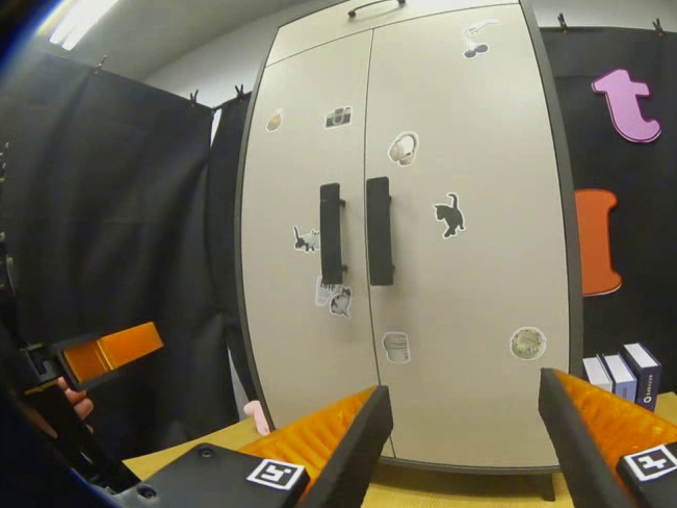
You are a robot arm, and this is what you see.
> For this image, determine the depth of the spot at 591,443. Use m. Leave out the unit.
0.066
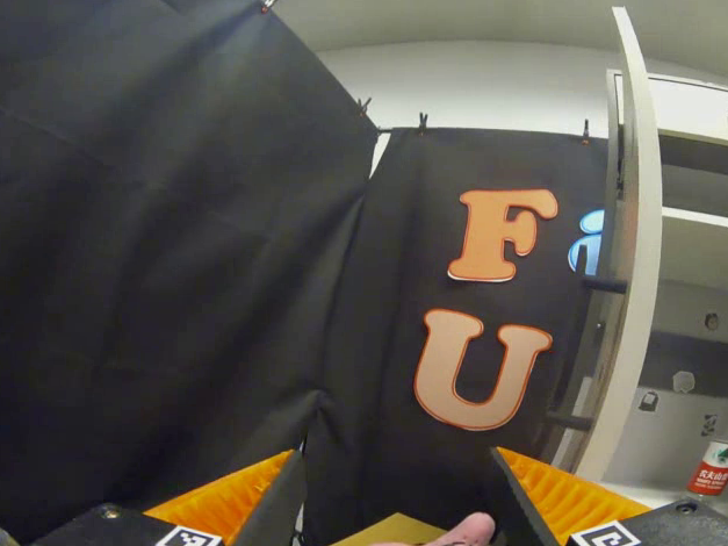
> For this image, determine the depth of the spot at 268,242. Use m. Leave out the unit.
0.774
